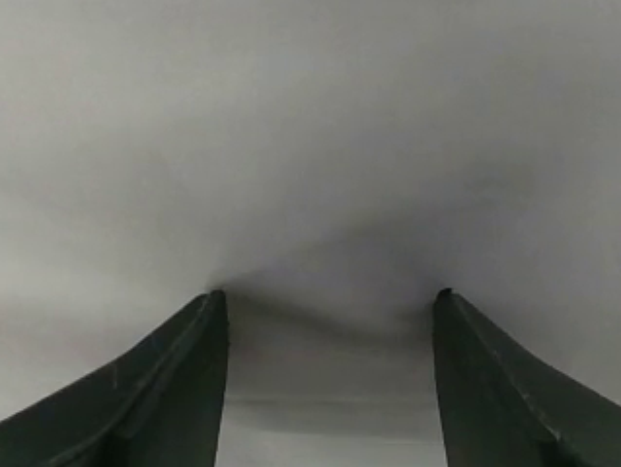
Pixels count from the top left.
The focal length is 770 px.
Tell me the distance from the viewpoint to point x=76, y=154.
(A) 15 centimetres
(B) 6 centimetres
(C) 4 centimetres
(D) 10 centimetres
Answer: (A) 15 centimetres
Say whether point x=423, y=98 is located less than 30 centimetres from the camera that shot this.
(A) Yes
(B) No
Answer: (A) Yes
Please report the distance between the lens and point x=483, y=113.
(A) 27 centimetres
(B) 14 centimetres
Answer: (B) 14 centimetres
